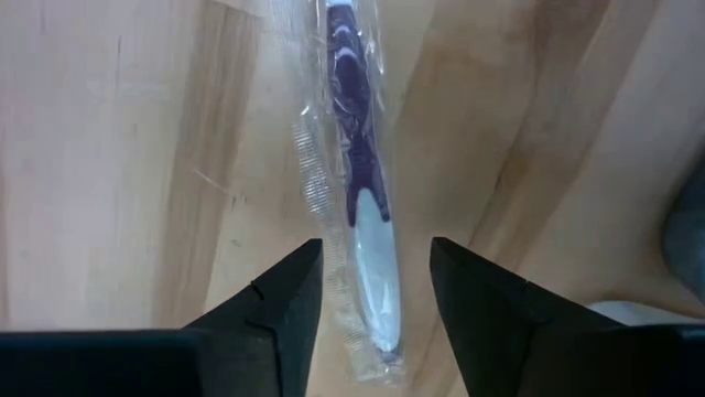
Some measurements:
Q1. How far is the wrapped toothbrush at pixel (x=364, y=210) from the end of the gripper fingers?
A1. 1.6 centimetres

